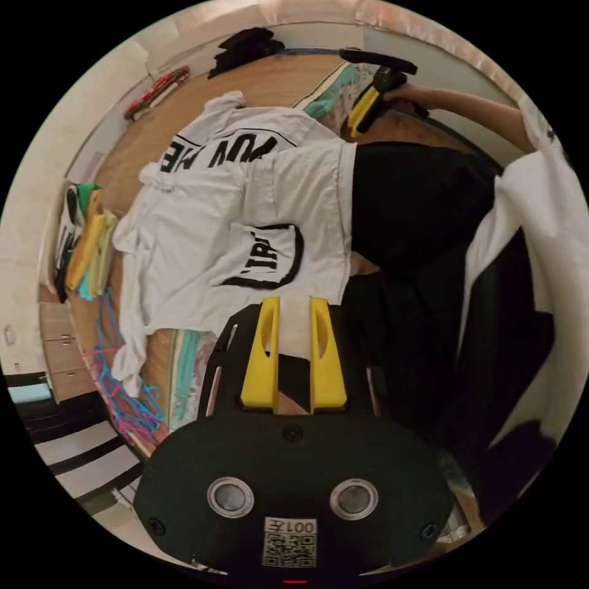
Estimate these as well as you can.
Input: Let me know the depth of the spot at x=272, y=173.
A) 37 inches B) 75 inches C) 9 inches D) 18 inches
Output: C
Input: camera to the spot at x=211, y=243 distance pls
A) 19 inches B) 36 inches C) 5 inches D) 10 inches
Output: D
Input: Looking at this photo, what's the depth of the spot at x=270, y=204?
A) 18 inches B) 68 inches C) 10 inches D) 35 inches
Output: C
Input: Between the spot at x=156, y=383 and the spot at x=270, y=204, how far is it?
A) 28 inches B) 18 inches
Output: B
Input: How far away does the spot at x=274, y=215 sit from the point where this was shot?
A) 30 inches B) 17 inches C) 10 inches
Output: C
